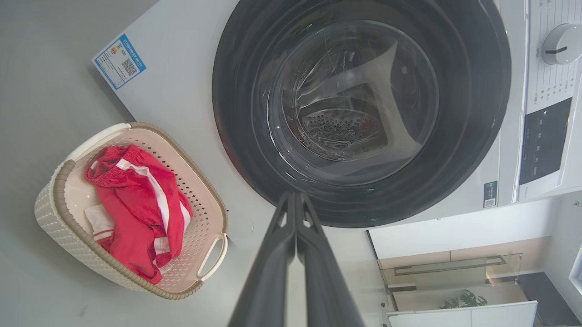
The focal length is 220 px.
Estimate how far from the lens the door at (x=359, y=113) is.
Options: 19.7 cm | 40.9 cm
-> 40.9 cm
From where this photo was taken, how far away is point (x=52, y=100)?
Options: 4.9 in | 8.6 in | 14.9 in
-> 14.9 in
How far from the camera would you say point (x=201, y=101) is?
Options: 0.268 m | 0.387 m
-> 0.387 m
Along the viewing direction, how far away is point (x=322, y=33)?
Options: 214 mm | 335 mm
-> 335 mm
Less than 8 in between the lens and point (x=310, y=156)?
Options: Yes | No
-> No
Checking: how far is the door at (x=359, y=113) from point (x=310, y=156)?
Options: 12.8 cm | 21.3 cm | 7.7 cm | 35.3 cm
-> 12.8 cm
